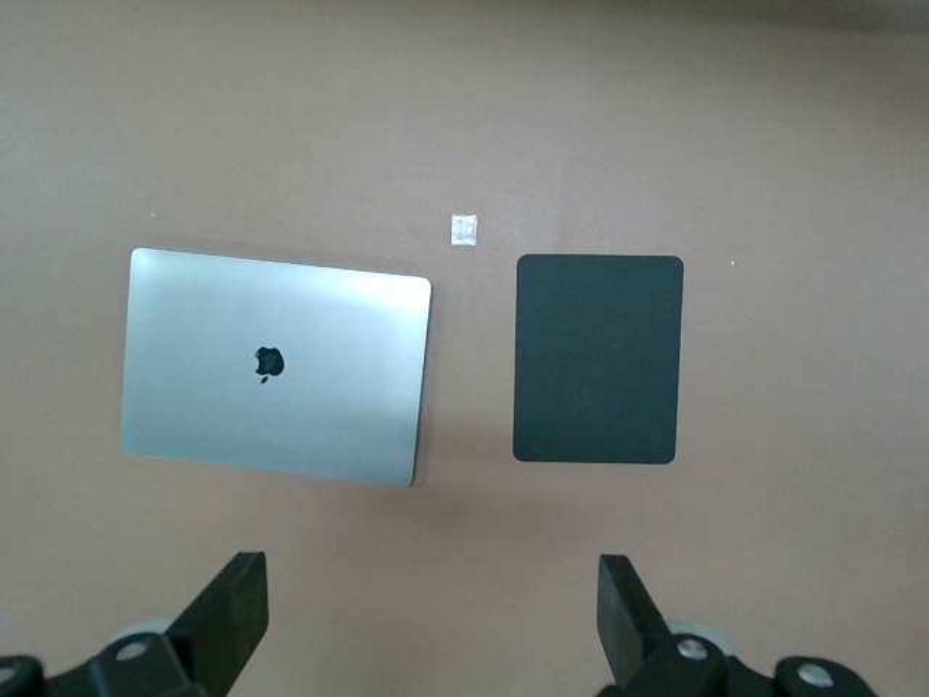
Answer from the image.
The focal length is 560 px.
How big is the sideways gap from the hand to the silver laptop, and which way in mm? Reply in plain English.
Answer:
About 182 mm left.
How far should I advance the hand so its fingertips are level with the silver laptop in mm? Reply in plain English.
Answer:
399 mm from the fingertips.
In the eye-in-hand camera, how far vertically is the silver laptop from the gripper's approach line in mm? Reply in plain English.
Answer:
You need 16 mm up.
